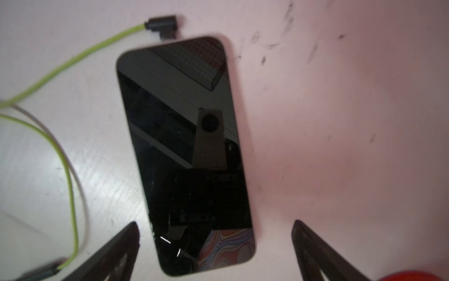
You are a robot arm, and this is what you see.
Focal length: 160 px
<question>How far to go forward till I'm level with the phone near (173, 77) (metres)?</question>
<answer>~0.048 m</answer>
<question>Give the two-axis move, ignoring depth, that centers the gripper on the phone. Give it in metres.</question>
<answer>left: 0.030 m / up: 0.076 m</answer>
